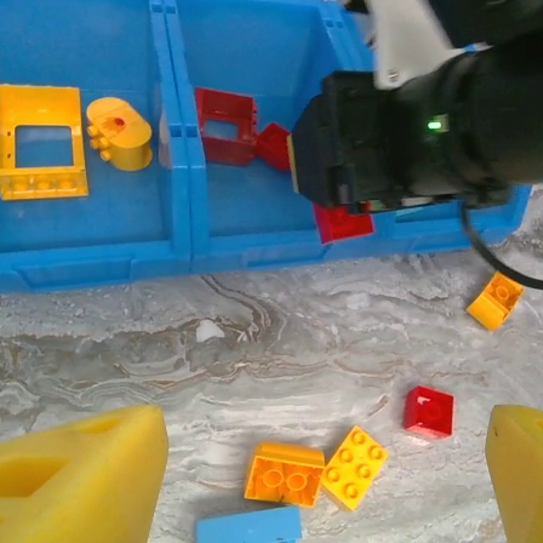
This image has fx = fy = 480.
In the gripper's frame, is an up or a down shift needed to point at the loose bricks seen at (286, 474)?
In the gripper frame, pointing straight at the loose bricks seen at (286, 474) requires the gripper to move down.
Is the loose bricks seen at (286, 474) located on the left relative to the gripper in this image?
yes
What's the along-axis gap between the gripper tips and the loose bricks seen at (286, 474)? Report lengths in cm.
Ignoring sideways offset, the loose bricks seen at (286, 474) is ahead of the fingertips along the approach axis by 15.0 centimetres.
